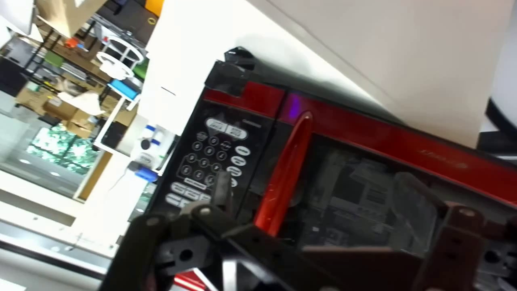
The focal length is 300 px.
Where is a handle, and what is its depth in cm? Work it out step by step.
Pixel: (285, 173)
Endpoints: (274, 167), (298, 176)
Span in the image = sqrt((298 - 274)^2 + (176 - 167)^2) = 26 px
True span: about 2.7 cm
Depth = focal length * true span / span in the image = 300 * 2.7 / 26 = 31.2 cm
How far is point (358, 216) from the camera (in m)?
0.326
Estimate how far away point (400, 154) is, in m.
0.333
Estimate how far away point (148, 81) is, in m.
0.677
